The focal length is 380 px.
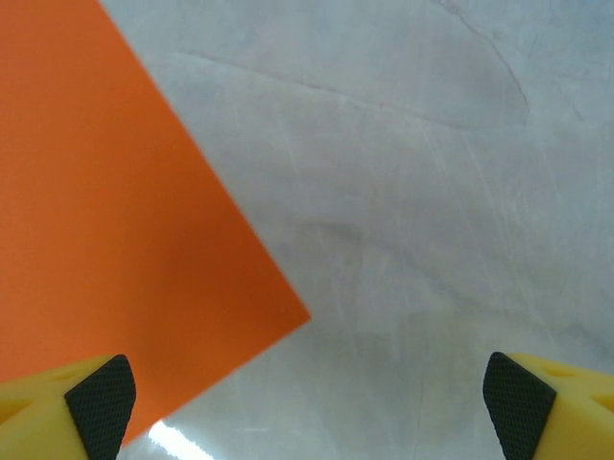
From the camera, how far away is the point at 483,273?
0.12 m

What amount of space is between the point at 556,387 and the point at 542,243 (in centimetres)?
6.3

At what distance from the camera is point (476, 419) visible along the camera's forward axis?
0.384ft

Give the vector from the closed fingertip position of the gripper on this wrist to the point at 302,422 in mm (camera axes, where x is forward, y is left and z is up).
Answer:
(26, 1, -25)

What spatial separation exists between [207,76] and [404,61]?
0.217ft

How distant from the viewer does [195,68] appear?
0.13 m

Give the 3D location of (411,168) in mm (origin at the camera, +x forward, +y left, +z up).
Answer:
(123, -35, 21)

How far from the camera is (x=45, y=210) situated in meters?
0.13

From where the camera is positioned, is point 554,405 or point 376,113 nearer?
point 554,405

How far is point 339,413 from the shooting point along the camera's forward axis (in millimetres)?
119

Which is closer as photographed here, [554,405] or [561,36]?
[554,405]

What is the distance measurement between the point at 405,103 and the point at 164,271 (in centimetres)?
9.7

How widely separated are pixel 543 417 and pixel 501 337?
1.97 inches

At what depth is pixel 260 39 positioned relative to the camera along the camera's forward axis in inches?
5.00

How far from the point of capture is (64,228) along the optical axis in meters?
0.12

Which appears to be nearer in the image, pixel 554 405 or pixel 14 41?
pixel 554 405

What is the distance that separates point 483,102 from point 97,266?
0.14m

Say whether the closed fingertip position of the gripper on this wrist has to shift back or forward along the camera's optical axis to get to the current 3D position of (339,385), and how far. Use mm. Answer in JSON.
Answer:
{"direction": "forward", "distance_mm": 26}

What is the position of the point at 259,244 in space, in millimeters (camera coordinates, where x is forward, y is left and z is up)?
(123, 14, -4)

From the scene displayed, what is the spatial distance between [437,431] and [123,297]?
0.359ft

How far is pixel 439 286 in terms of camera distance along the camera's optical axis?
0.12 m

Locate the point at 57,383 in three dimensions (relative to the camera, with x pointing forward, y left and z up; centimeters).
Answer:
(7.5, 4.9, -3.1)

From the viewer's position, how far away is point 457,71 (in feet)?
0.41

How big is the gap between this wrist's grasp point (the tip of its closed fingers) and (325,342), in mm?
28

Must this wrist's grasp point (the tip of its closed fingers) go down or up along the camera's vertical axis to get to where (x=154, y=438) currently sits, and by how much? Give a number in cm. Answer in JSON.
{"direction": "down", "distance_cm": 3.1}
